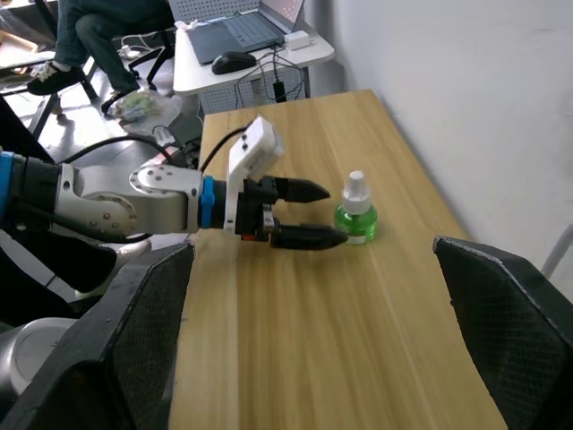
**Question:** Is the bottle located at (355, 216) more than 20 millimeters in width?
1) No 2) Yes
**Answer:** 2

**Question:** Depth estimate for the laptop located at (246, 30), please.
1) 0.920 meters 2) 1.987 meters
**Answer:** 1

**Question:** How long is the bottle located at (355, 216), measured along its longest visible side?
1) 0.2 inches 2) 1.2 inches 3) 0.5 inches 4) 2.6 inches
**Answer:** 4

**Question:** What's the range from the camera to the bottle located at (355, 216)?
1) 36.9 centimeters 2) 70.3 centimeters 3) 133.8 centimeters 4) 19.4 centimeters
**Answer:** 1

